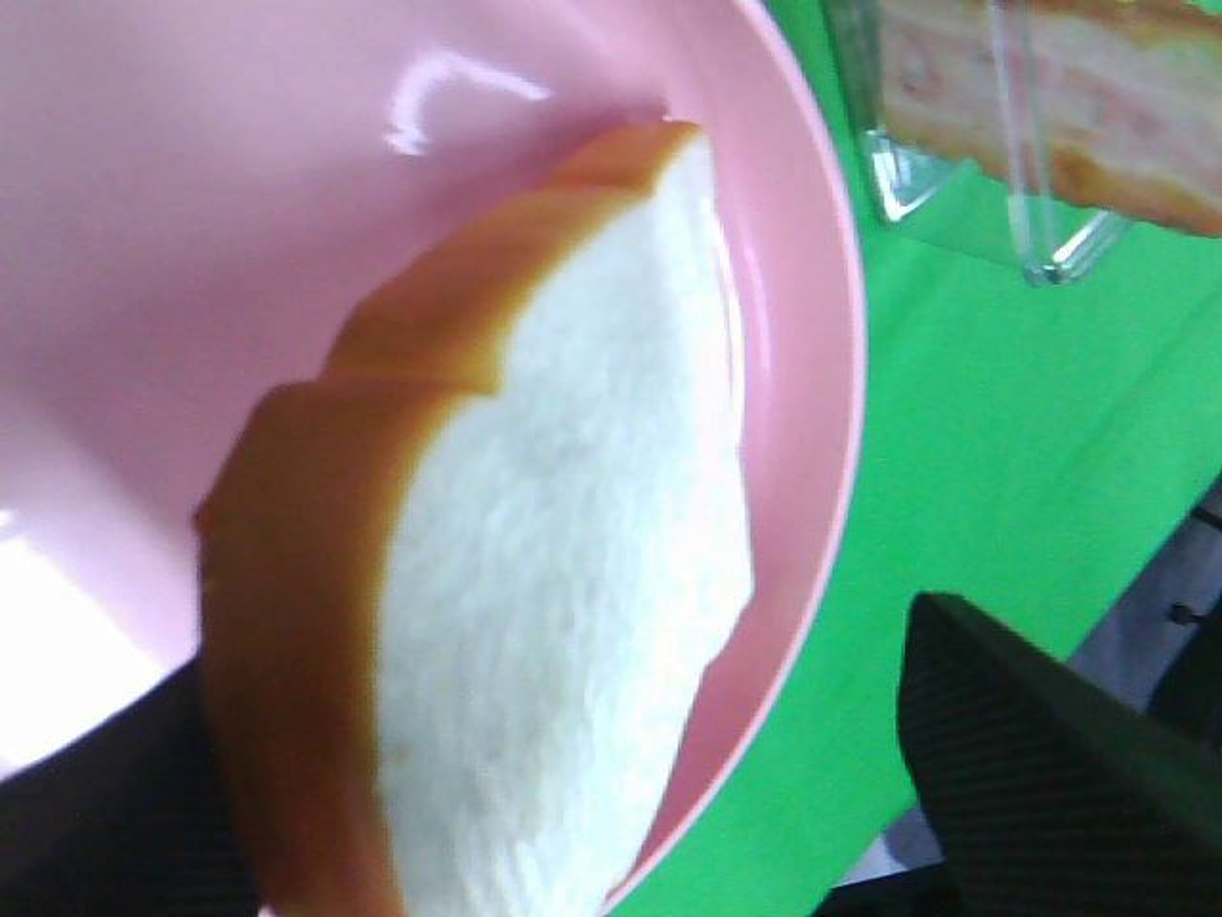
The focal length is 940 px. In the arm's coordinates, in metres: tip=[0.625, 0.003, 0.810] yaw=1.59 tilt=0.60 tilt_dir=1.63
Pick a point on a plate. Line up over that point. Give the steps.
Plate: pixel (222, 167)
Where the gripper would land: (389, 482)
Gap right in the picture ≈ -0.024 m
Gap up in the picture ≈ 0.056 m
Picture right, in the arm's axes = (cos(yaw), sin(yaw)) = (cos(1.59), sin(1.59)) = (-0.019, 1.000)
Picture up, in the arm's axes = (-sin(yaw), cos(yaw)) = (-1.000, -0.019)
Move = gap right · picture right + gap up · picture up = -0.024 · (-0.019, 1.000) + 0.056 · (-1.000, -0.019) = (-0.056, -0.025) m
Goal = tip + move = (0.625, 0.003) + (-0.056, -0.025) = (0.569, -0.022) m
Length of the move = √((-0.056)² + (-0.025)²) = 0.061 m
Lined up to begin with (within 0.02 m)? 0.061 ≥ 0.02, so no
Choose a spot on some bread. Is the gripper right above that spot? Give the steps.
Bread: pixel (1127, 75)
Where the gripper would land: (389, 482)
Gap right in the picture ≈ 0.121 m
Gap up in the picture ≈ 0.073 m
Picture right, in the arm's axes = (cos(yaw), sin(yaw)) = (cos(1.59), sin(1.59)) = (-0.019, 1.000)
Picture up, in the arm's axes = (-sin(yaw), cos(yaw)) = (-1.000, -0.019)
Move = gap right · picture right + gap up · picture up = 0.121 · (-0.019, 1.000) + 0.073 · (-1.000, -0.019) = (-0.075, 0.120) m
Goal = tip + move = (0.625, 0.003) + (-0.075, 0.120) = (0.550, 0.123) m
Length of the move = √((-0.075)² + 0.120²) = 0.142 m
Lined up (within 0.02 m)? 0.142 ≥ 0.02, so no
